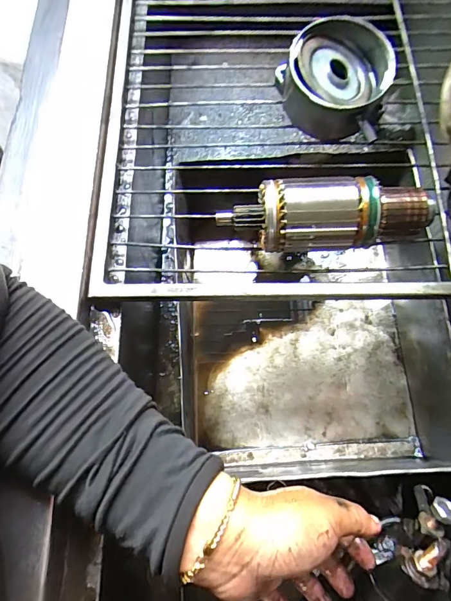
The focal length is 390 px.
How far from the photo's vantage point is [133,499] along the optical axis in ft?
0.707

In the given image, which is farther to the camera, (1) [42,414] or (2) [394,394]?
(2) [394,394]

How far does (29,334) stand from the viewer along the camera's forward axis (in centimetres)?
22.8

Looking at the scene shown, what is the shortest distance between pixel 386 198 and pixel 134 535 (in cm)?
28.7

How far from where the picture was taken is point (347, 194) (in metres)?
0.298

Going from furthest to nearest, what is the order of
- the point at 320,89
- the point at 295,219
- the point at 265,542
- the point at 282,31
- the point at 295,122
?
the point at 282,31
the point at 295,122
the point at 320,89
the point at 295,219
the point at 265,542

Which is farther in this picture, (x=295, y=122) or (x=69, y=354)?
(x=295, y=122)

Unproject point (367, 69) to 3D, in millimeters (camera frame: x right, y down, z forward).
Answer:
(129, -211, 354)

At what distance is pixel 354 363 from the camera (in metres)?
0.483

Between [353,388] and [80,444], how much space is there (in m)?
0.350

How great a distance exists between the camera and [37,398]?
8.67 inches

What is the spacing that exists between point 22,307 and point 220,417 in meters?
0.297

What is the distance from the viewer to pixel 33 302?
0.240m

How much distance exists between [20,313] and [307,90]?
0.286 meters

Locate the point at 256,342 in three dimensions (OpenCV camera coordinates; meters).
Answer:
(0.039, 0.054, 0.496)

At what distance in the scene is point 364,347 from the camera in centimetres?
48.9

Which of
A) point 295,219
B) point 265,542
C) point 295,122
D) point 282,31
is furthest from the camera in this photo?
point 282,31

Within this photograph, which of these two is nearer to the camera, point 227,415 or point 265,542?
point 265,542

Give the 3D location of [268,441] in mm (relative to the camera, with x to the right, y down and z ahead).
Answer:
(51, 167, 458)

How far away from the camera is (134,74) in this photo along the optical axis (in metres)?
0.410

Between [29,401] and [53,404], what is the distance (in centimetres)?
1.2

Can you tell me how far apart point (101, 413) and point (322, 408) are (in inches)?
12.31

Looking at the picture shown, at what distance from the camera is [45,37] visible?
395mm
